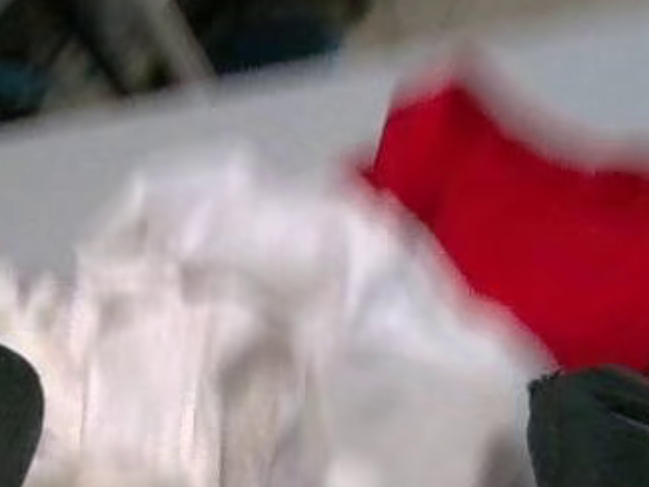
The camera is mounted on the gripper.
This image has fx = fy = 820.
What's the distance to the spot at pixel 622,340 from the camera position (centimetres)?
Approx. 16.0 centimetres

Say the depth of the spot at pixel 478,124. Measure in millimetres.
Approx. 220 millimetres

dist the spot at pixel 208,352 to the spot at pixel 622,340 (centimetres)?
Approx. 7.7 centimetres

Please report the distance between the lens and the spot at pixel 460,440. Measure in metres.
Approx. 0.133 metres

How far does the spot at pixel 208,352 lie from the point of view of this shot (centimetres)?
Approx. 15.4 centimetres

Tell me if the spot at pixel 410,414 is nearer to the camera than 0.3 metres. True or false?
True

